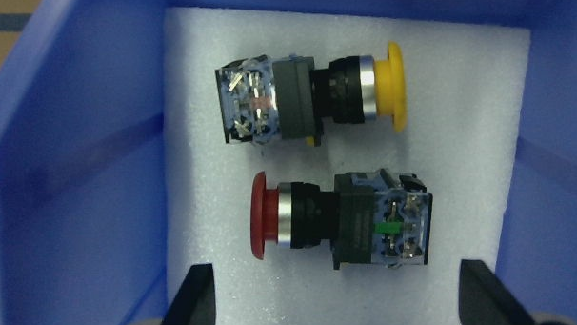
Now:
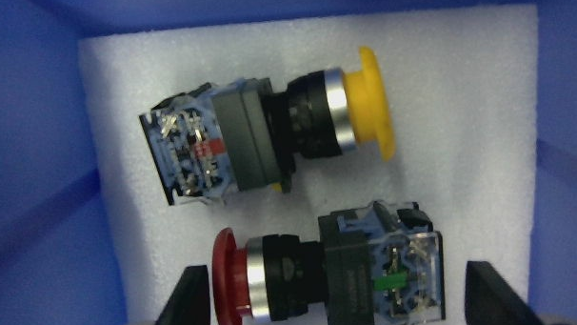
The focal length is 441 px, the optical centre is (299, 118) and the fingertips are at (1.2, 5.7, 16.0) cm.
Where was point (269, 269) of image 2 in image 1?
[296, 205]
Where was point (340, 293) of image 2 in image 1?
[347, 230]
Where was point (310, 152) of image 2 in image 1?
[340, 117]
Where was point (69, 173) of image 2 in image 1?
[141, 113]
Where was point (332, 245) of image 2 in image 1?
[346, 192]
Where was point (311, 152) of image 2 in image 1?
[341, 118]
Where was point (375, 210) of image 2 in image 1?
[381, 175]
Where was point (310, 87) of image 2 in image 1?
[348, 66]
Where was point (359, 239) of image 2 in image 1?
[368, 190]
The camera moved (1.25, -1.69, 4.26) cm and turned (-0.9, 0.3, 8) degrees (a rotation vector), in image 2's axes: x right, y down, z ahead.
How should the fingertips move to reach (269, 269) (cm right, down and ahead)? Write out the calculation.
In image 1: (296, 205)
Lens distortion: small
Without the rotation = (296, 205) rotated by (0.9, -0.3, -8) degrees = (305, 198)
Parallax in y = 198 − 269 = -71 px
Pixels from centre = 198 − 118 = 80 px
Depth = (focal length × move down − pixels from centre × move ahead) / parallax = (441 × (-1.69) − 80 × 4.26) / (-71) = (-745.29 − 340.8) / (-71) = -1086.09 / (-71) = 15.3 cm
Right of the camera = (x − centre x) × depth / focal length = (269 − 299) × 15.3 / 441 = -1.0 cm
Down from the camera = (y − centre y) × depth / focal length = (269 − 118) × 15.3 / 441 = 5.2 cm
From the fingertips = (right, down, depth) − fingertips = (-1.0, 5.2, 15.3) − (1.2, 5.7, 16.0) = (-2.2, -0.5, -0.7) cm
Between the fingers? maybe
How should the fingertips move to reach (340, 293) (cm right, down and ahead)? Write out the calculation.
In image 1: (347, 230)
Lens distortion: small
Without the rotation = (347, 230) rotated by (0.9, -0.3, -8) degrees = (359, 215)
Parallax in y = 215 − 293 = -78 px
Pixels from centre = 215 − 118 = 97 px
Depth = (focal length × move down − pixels from centre × move ahead) / parallax = (441 × (-1.69) − 97 × 4.26) / (-78) = (-745.29 − 413.22) / (-78) = -1158.51 / (-78) = 14.9 cm
Right of the camera = (x − centre x) × depth / focal length = (340 − 299) × 14.9 / 441 = 1.4 cm
Down from the camera = (y − centre y) × depth / focal length = (293 − 118) × 14.9 / 441 = 5.9 cm
From the fingertips = (right, down, depth) − fingertips = (1.4, 5.9, 14.9) − (1.2, 5.7, 16.0) = (0.2, 0.2, -1.1) cm
Between the fingers? yes
